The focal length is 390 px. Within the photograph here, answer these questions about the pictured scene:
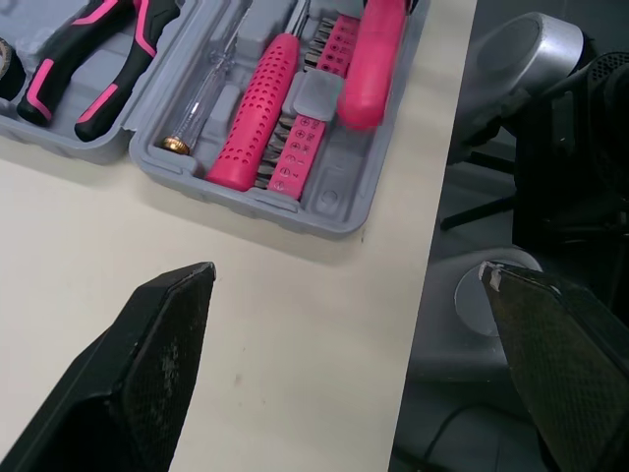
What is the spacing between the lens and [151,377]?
6.3cm

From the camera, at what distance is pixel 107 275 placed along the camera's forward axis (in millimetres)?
184

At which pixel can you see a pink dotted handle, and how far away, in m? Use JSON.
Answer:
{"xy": [257, 109], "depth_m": 0.197}

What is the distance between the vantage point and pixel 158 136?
190 mm

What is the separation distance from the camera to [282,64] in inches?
8.20

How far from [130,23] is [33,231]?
5.19 inches

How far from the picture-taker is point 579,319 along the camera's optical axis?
6.7 cm

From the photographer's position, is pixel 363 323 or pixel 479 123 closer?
pixel 363 323

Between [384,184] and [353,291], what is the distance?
0.062m

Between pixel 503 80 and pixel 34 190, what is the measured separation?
357 mm

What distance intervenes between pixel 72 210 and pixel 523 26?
0.379 metres

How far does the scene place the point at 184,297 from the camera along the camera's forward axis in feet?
0.252

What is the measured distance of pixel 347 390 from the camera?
0.580ft

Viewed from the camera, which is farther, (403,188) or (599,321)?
(403,188)

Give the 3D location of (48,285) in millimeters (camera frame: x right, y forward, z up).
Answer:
(-127, 180, -22)

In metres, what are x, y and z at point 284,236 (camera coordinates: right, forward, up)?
(-0.018, 0.198, 0.001)

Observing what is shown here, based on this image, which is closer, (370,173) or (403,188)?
(370,173)

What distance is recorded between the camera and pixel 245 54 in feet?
0.725
